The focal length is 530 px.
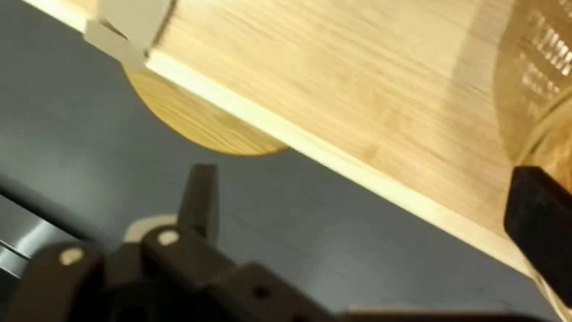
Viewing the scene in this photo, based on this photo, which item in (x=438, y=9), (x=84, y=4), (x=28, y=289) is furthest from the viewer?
(x=84, y=4)

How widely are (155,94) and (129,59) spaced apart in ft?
1.51

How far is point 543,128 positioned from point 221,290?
7.54 inches

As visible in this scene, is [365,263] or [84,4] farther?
[365,263]

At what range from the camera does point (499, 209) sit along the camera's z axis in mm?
326

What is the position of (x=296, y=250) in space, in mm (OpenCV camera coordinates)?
(38, 331, 1985)

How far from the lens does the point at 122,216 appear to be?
7.085 feet

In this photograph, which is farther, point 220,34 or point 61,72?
point 61,72

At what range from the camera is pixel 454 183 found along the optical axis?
12.80 inches

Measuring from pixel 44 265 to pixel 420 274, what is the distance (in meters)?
1.87

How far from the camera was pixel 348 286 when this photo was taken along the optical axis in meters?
2.02

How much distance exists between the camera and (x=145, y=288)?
11.0cm

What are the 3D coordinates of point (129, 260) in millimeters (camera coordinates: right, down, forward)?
(-33, 21, 112)

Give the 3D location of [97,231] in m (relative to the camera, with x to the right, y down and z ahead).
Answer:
(-0.811, 0.302, 2.272)

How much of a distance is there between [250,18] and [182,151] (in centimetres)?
155.1

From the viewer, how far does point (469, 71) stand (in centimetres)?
27.8

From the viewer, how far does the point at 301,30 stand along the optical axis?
0.29 meters

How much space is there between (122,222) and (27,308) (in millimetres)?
2202

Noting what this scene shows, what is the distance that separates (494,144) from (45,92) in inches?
73.13

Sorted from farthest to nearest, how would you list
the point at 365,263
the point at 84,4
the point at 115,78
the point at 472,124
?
1. the point at 365,263
2. the point at 115,78
3. the point at 84,4
4. the point at 472,124

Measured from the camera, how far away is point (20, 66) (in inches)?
71.63

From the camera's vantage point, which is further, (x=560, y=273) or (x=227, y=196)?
(x=227, y=196)

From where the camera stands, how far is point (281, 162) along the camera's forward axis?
1732mm
